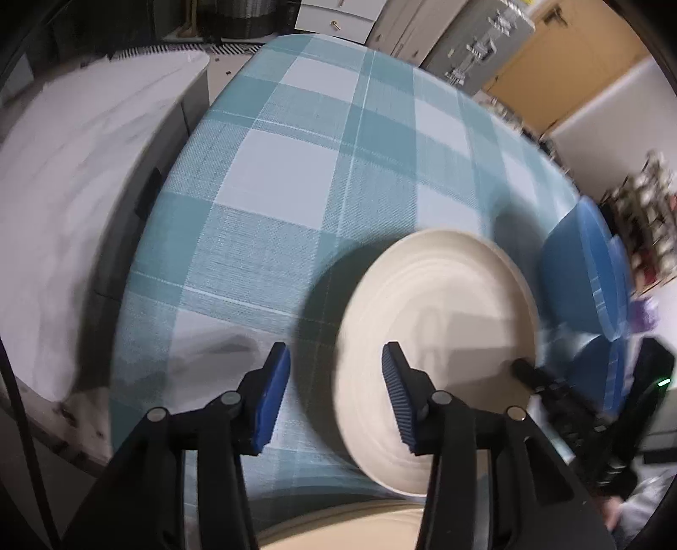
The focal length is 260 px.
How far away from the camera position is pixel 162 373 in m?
0.122

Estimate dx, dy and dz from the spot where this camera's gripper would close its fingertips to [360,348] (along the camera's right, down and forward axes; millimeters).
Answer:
(15, 7, 24)

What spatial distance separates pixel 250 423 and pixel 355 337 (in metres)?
0.092

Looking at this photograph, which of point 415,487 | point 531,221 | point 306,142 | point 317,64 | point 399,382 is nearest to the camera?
point 399,382

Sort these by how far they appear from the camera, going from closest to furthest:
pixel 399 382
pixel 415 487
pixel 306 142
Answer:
pixel 399 382 < pixel 415 487 < pixel 306 142

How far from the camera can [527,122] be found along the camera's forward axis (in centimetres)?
144.9

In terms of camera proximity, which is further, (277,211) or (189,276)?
(277,211)

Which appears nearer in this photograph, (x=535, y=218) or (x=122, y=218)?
(x=122, y=218)

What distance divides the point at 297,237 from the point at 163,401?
13.5 cm

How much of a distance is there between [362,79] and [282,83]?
0.097 meters

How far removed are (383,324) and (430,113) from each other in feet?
0.845

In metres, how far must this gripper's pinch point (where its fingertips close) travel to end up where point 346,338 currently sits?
0.018

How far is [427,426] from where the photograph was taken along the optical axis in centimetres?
6.8

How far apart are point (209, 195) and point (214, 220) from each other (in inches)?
0.80

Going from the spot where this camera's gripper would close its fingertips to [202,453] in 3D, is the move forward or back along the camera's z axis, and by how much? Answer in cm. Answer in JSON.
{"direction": "back", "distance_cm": 7.9}

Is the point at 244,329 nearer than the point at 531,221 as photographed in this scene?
Yes

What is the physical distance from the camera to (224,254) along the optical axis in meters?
0.149

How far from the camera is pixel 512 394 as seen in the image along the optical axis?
0.177 metres

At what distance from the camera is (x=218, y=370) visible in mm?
133

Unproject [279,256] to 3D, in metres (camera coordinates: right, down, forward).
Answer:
(-0.036, -0.015, 0.159)

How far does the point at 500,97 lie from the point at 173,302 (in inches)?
90.87

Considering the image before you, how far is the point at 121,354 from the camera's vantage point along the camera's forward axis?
0.115 metres

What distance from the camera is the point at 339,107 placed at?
20.7 centimetres

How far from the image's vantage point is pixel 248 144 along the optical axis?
171 mm

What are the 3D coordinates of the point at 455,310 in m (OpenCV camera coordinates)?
(0.093, 0.023, 0.187)

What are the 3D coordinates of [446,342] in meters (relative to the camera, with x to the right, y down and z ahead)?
(0.083, 0.046, 0.179)

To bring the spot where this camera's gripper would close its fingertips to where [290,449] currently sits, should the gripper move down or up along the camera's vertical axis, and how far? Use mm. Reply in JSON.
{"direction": "down", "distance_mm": 68}
